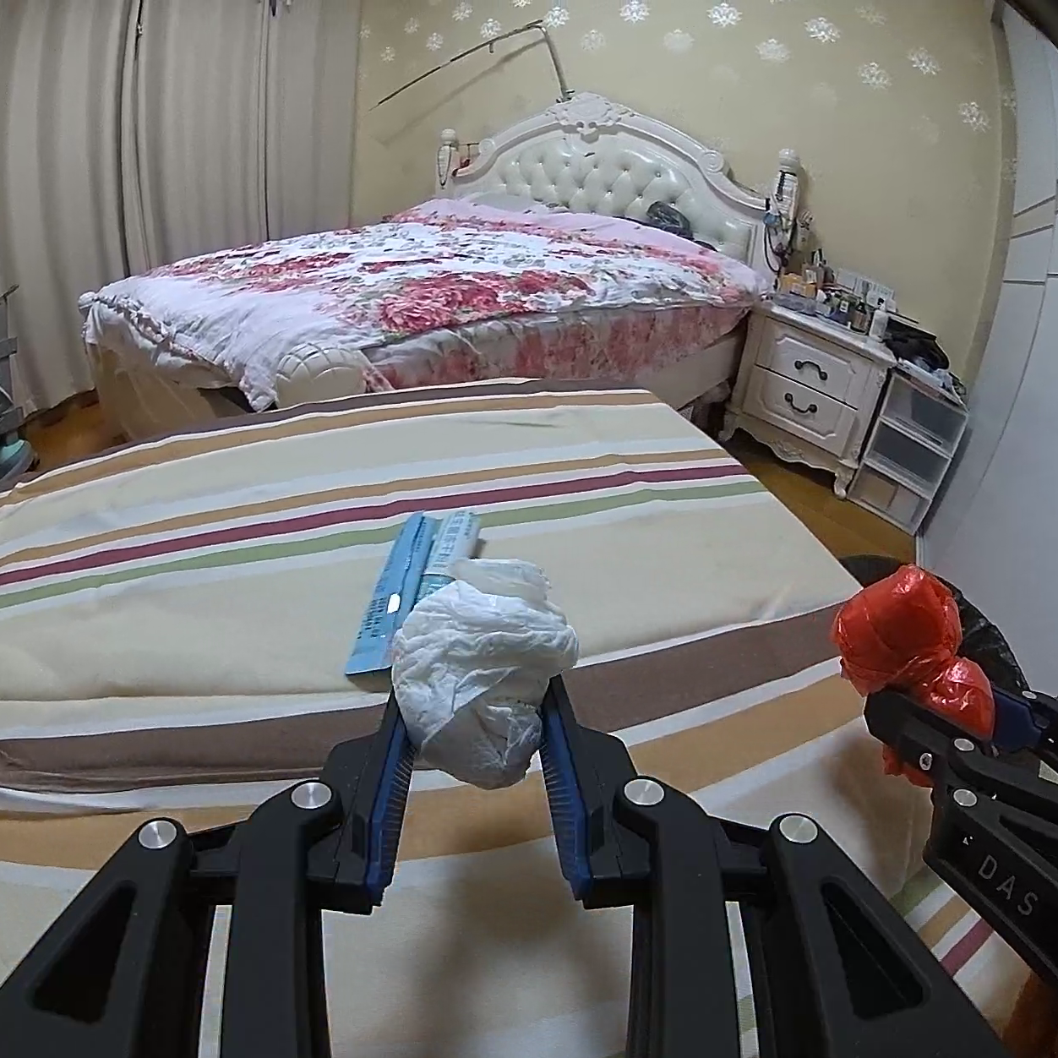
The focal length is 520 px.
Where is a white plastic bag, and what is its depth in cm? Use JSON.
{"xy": [479, 650], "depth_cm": 9.7}
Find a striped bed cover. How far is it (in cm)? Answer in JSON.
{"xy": [95, 650], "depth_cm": 18.7}
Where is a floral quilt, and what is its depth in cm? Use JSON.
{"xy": [447, 291], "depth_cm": 65.2}
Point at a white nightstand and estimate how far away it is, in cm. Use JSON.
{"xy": [808, 383], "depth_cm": 139.6}
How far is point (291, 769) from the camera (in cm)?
15.8
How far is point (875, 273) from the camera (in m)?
1.292
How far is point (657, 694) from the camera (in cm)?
18.4
